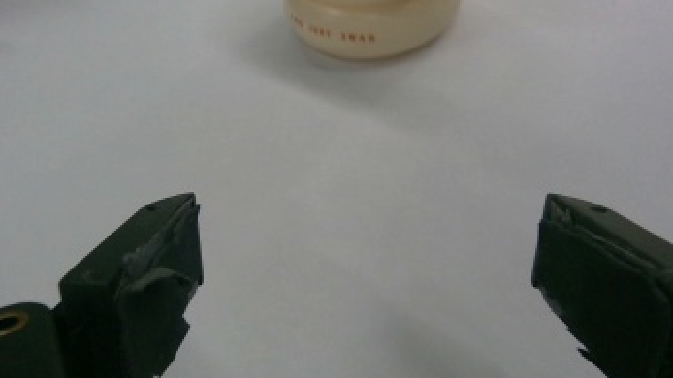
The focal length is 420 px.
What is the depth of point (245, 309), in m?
0.162
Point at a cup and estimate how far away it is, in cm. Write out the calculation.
Pixel: (373, 16)
Edge pixels: (288, 12), (454, 12)
Size in pixels = 454 - 288 = 166 px
Actual size: about 8.9 cm
Distance from the camera = focal length * actual size / size in pixels = 420 * 8.9 / 166 = 22.5 cm
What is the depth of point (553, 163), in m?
0.179
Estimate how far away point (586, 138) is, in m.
0.184
